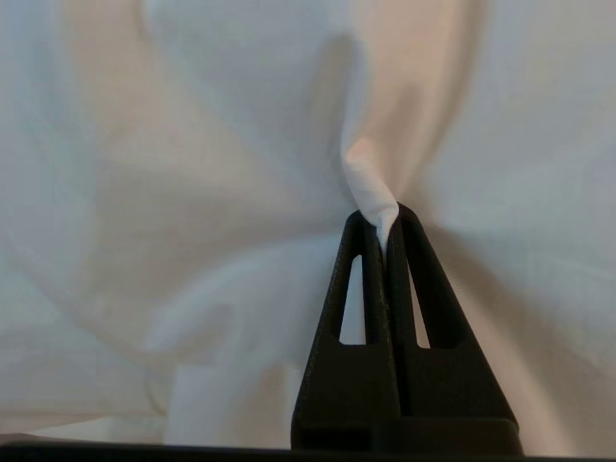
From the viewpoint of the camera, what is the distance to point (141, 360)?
0.585 ft

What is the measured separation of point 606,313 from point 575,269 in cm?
1.9

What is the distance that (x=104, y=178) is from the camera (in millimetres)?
149

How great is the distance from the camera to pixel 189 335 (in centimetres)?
16.8

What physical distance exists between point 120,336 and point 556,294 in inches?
6.52

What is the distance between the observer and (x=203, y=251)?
0.518 ft

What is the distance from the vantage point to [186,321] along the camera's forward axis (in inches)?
6.59

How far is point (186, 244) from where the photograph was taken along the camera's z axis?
15.7 centimetres

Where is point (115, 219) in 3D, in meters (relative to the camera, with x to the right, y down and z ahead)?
(-0.067, -0.004, 0.153)

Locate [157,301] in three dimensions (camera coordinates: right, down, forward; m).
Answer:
(-0.058, 0.028, 0.168)

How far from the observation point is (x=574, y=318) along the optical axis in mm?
136

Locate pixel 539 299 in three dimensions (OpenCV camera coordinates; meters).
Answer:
(0.081, 0.024, 0.138)

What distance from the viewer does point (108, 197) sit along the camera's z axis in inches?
5.96

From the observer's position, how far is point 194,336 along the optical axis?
168mm
